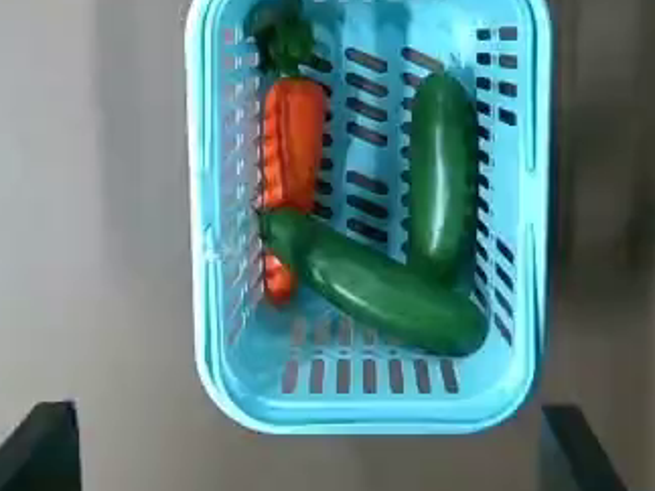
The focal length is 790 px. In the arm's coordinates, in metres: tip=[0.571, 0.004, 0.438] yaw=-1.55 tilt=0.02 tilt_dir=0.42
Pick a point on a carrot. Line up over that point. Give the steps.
Carrot: pixel (290, 153)
Where the gripper would land: (352, 152)
Gap right in the picture ~ -0.042 m
Gap up in the picture ~ 0.005 m
Picture right, in the arm's axes = (cos(yaw), sin(yaw)) = (cos(-1.55), sin(-1.55)) = (0.021, -1.000)
Picture up, in the arm's axes = (-sin(yaw), cos(yaw)) = (1.000, 0.021)
Move = gap right * picture right + gap up * picture up = -0.042 * (0.021, -1.000) + 0.005 * (1.000, 0.021) = (0.004, 0.042) m
Goal = tip + move = (0.571, 0.004) + (0.004, 0.042) = (0.575, 0.046) m
Distance to move = sqrt(0.004**2 + 0.042**2) = 0.042 m
Lined up already (within 0.02 m)? 0.042 >= 0.02, so no
